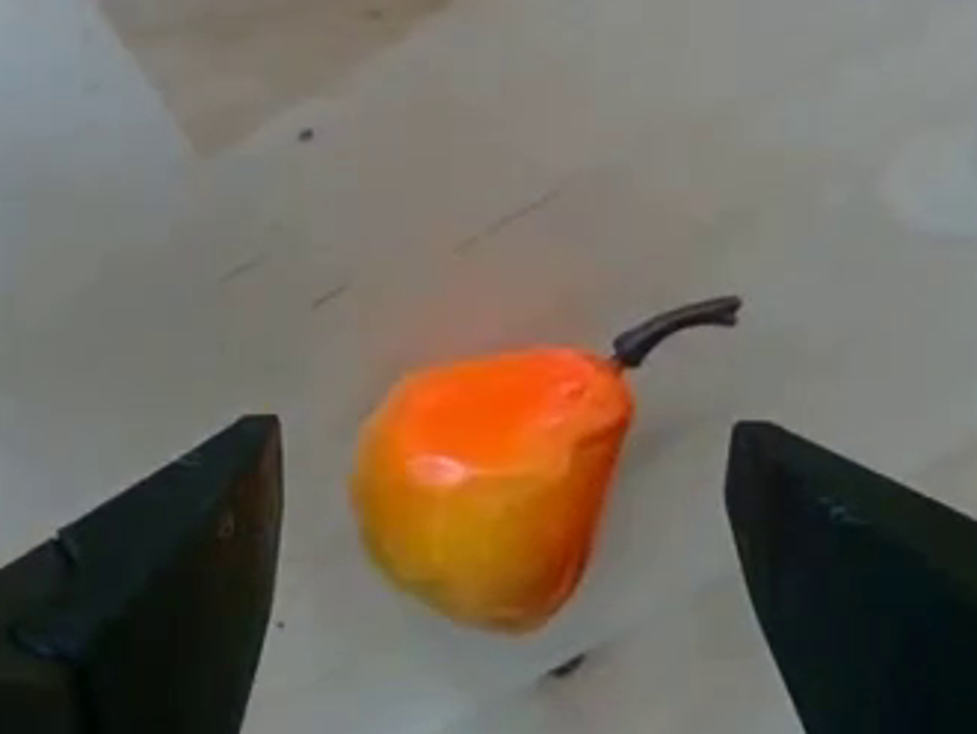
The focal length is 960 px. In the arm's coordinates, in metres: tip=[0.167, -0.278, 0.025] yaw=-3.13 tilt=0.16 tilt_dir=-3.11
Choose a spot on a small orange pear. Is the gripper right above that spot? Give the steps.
Small orange pear: at (492, 483)
Going straight down, the gripper lands at: (500, 469)
Offset right in the picture: about -0.003 m
Offset up in the picture: about 0.003 m
Picture right, in the arm's axes = (cos(yaw), sin(yaw)) = (cos(-3.13), sin(-3.13)) = (-1.000, -0.012)
Picture up, in the arm's axes = (-sin(yaw), cos(yaw)) = (0.012, -1.000)
Move = offset right * picture right + offset up * picture up = -0.003 * (-1.000, -0.012) + 0.003 * (0.012, -1.000) = (0.003, -0.003) m
New position = tip + move = (0.167, -0.278) + (0.003, -0.003) = (0.170, -0.281) m
Distance to move = sqrt(0.003^2 + (-0.003)^2) = 0.004 m
Lined up (within 0.02 m)? 0.004 < 0.02, so yes
